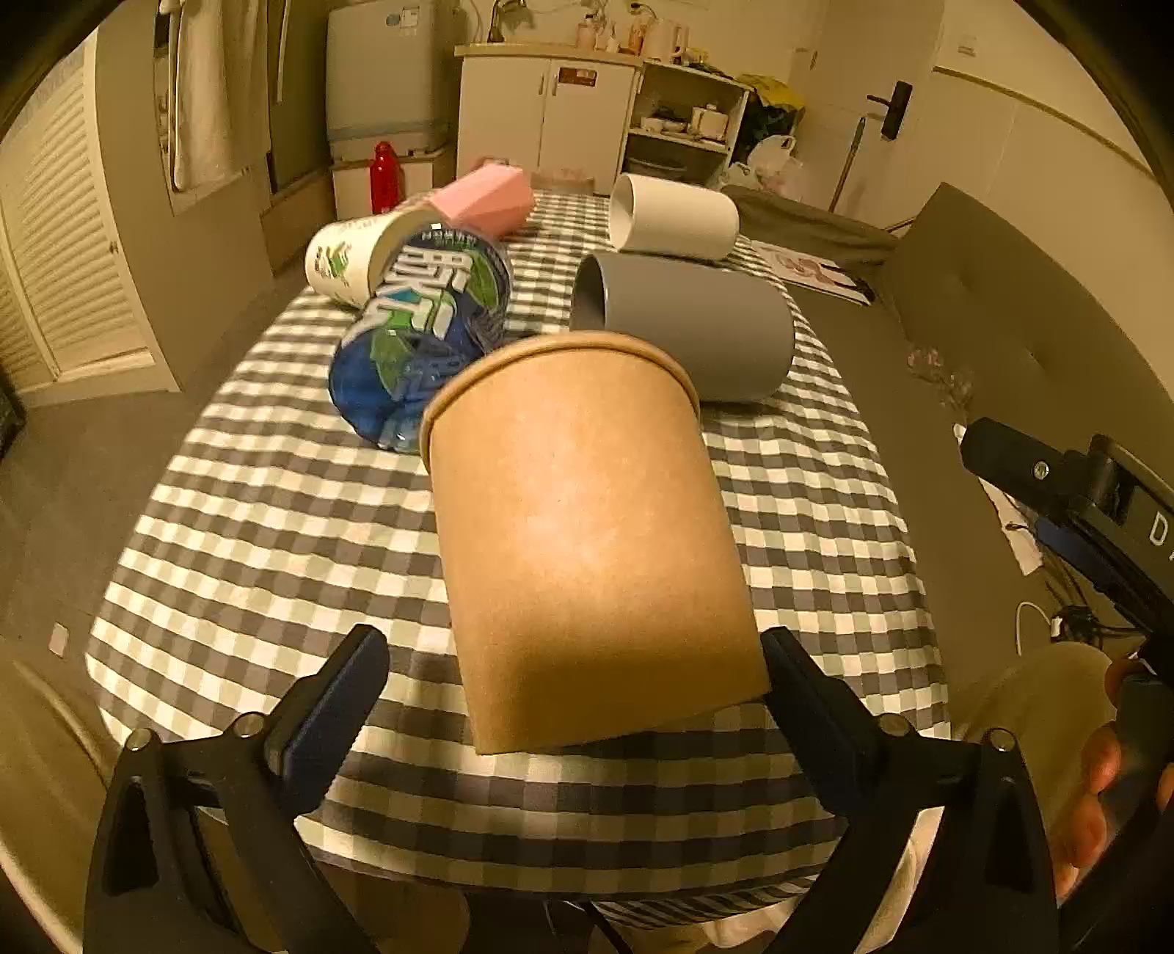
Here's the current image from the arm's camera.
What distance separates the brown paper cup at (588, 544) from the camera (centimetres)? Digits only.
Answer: 8.5
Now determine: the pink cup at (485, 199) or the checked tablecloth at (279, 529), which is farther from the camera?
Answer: pink cup
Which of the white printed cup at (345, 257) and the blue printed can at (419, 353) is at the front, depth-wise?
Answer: blue printed can
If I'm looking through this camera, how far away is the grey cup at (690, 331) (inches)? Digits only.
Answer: 6.9
